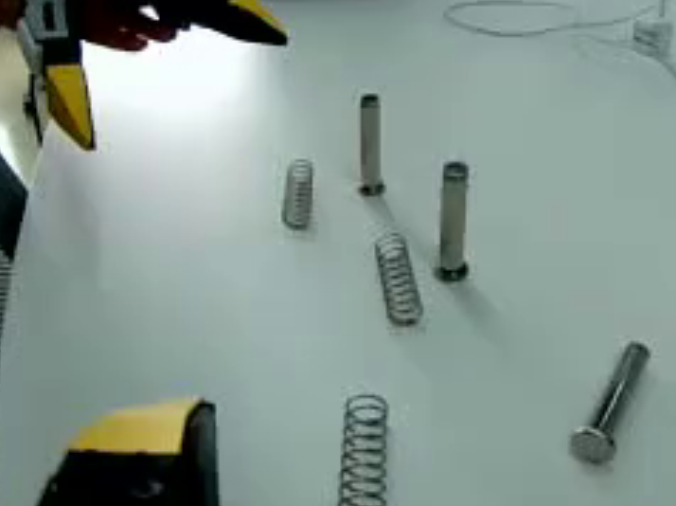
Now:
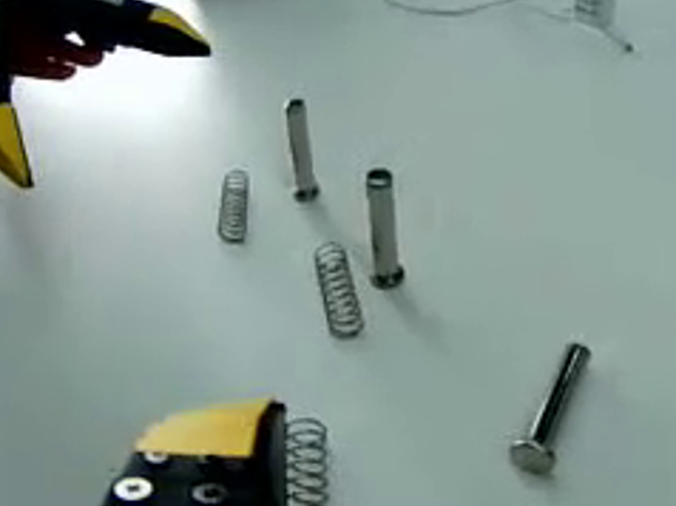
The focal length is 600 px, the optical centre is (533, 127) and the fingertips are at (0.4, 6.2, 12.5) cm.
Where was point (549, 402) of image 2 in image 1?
[612, 395]
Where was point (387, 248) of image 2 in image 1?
[455, 243]
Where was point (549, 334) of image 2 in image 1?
[607, 333]
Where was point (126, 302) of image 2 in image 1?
[181, 276]
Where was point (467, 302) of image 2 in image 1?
[524, 299]
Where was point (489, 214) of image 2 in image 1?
[550, 220]
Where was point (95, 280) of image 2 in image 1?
[147, 252]
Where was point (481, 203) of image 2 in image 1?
[542, 210]
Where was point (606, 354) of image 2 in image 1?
[660, 354]
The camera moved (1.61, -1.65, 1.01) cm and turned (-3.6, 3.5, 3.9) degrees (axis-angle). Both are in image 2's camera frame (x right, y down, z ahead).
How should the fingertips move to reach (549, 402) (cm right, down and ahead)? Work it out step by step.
Same point in image 1: (612, 395)
Lens distortion: significant, but it mostly cancels in the depth
Without the rotation = (612, 395) rotated by (3.6, -3.5, -3.9) degrees = (590, 345)
Shift in y = 345 - 402 = -57 px
Pixels from centre = 345 - 127 = 218 px
Depth = (focal length × move down - pixels from centre × move ahead) / shift = (600 × (-1.65) - 218 × 1.01) / (-57) = (-990 - 220.18) / (-57) = -1210.18 / (-57) = 21.2 cm
Right of the camera ≈ 0.6 cm
Down from the camera ≈ 10.5 cm
From the fingertips = (right, down, depth) - fingertips = (0.6, 10.5, 21.2) - (0.4, 6.2, 12.5) = (0.2, 4.3, 8.7) cm
Would closing now pinch that exact spot? no
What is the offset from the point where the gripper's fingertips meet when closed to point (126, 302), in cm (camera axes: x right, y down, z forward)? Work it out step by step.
Same point in image 1: (181, 276)
Lens distortion: too large to triangulate
Depth by eye ≈ 23.3 cm
Right of the camera ≈ -19.7 cm
Down from the camera ≈ 8.5 cm
From the fingertips = (right, down, depth) - fingertips = (-19.7, 8.5, 23.3) - (0.4, 6.2, 12.5) = (-20.1, 2.3, 10.8) cm
Would closing now pinch that exact spot? no
